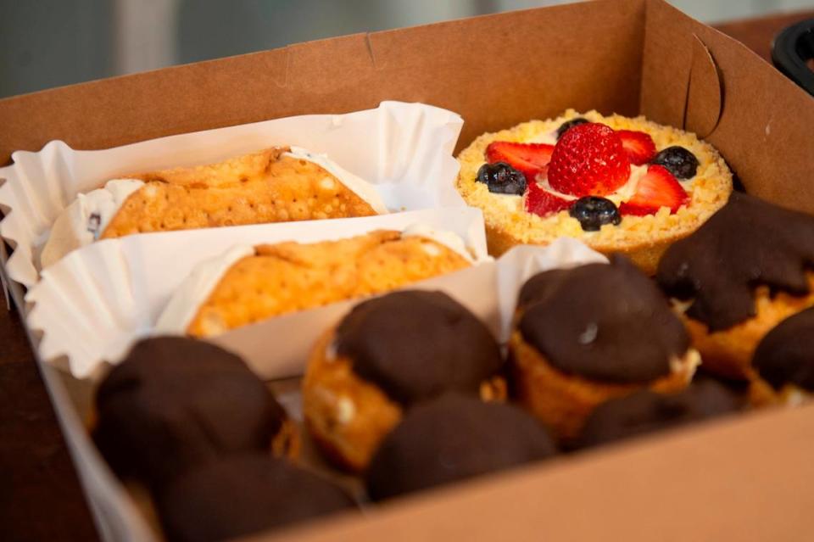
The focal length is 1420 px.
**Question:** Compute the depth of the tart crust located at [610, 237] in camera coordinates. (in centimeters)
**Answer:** 46.0 cm

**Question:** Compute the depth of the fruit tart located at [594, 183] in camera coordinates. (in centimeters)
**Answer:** 47.7 cm

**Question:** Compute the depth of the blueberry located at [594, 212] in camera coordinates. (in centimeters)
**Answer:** 46.3 cm

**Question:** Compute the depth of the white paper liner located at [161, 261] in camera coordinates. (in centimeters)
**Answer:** 41.3 cm

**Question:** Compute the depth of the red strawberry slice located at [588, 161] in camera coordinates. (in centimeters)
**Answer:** 47.6 cm

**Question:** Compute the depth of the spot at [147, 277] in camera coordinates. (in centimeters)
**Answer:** 41.0 cm

